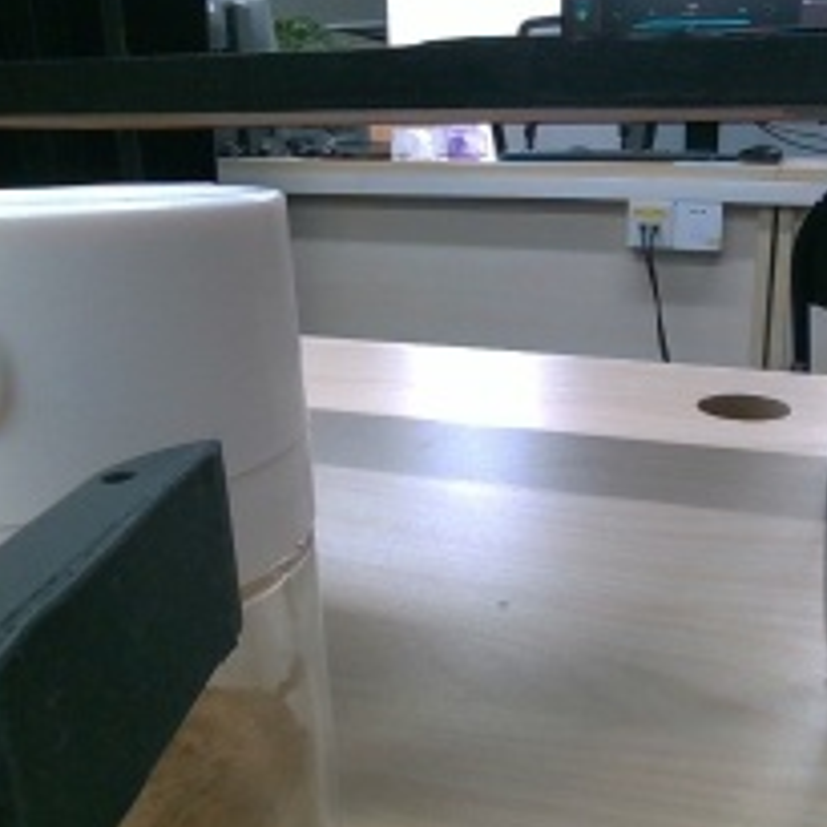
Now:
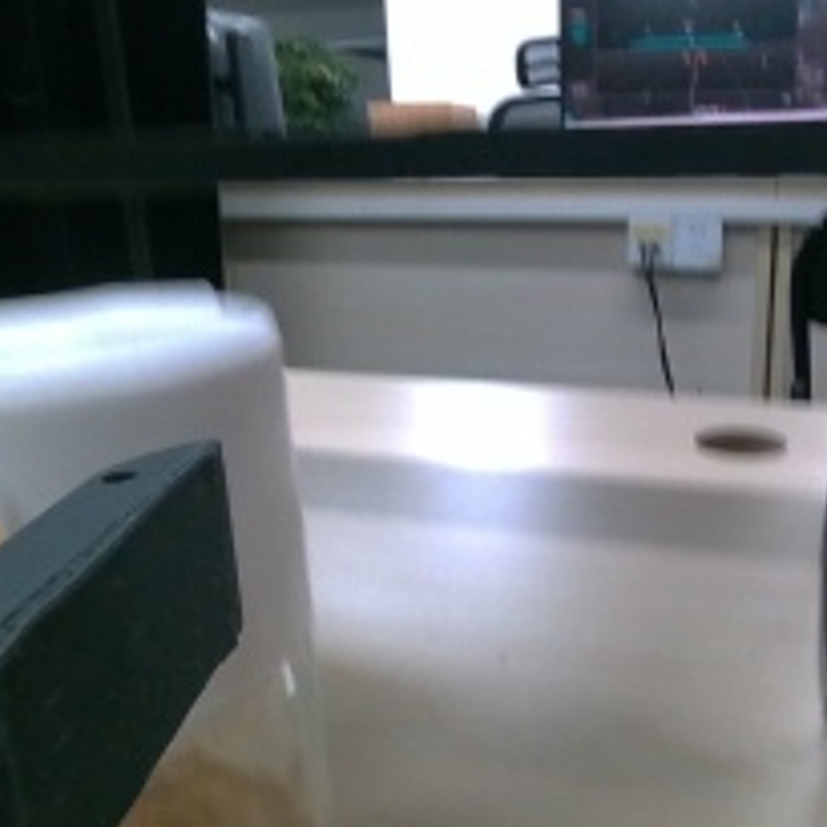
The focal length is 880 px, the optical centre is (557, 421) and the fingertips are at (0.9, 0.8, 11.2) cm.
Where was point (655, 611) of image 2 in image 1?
[658, 561]
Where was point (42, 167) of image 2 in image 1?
[38, 97]
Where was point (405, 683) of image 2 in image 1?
[407, 628]
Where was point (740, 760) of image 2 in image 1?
[746, 701]
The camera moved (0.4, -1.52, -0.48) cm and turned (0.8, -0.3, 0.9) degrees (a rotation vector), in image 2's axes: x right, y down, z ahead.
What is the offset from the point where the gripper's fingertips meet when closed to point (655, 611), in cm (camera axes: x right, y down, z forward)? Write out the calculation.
Same point in image 1: (658, 561)
Lens distortion: small
Corrected for the turn = (658, 561) rotated by (-0.8, 0.3, -0.9) degrees = (665, 572)
Disparity in y = 572 − 611 = -39 px
Pixels from centre = 572 − 421 = 151 px
Depth = (focal length × move down − pixels from centre × move ahead) ÷ disparity = (880 × (-1.52) − 151 × (-0.48)) ÷ (-39) = (-1337.6 − (-72.48)) ÷ (-39) = -1265.12 ÷ (-39) = 32.4 cm
Right of the camera = (x − centre x) × depth ÷ focal length = (655 − 557) × 32.4 ÷ 880 = 3.6 cm
Down from the camera = (y − centre y) × depth ÷ focal length = (611 − 421) × 32.4 ÷ 880 = 7.0 cm
Offset = (right, down, depth) − fingertips = (3.6, 7.0, 32.4) − (0.9, 0.8, 11.2) = (2.7, 6.2, 21.2) cm
Between the fingers? no
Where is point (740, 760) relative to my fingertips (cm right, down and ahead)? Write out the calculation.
Same point in image 1: (746, 701)
Lens distortion: small
Corrected for the turn = (746, 701) rotated by (-0.8, 0.3, -0.9) degrees = (756, 712)
Disparity in y = 712 − 760 = -48 px
Pixels from centre = 712 − 421 = 291 px
Depth = (focal length × move down − pixels from centre × move ahead) ÷ disparity = (880 × (-1.52) − 291 × (-0.48)) ÷ (-48) = (-1337.6 − (-139.68)) ÷ (-48) = -1197.92 ÷ (-48) = 25.0 cm
Right of the camera = (x − centre x) × depth ÷ focal length = (740 − 557) × 25.0 ÷ 880 = 5.2 cm
Down from the camera = (y − centre y) × depth ÷ focal length = (760 − 421) × 25.0 ÷ 880 = 9.6 cm
Offset = (right, down, depth) − fingertips = (5.2, 9.6, 25.0) − (0.9, 0.8, 11.2) = (4.3, 8.8, 13.8) cm
Between the fingers? no
